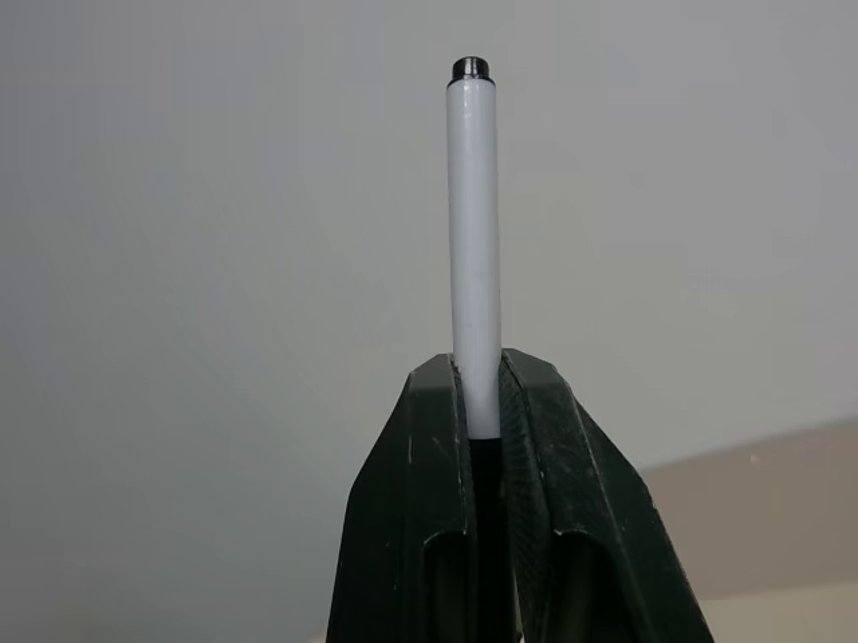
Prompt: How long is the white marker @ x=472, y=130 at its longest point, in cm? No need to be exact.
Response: 6cm

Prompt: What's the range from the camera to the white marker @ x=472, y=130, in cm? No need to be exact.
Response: 9cm

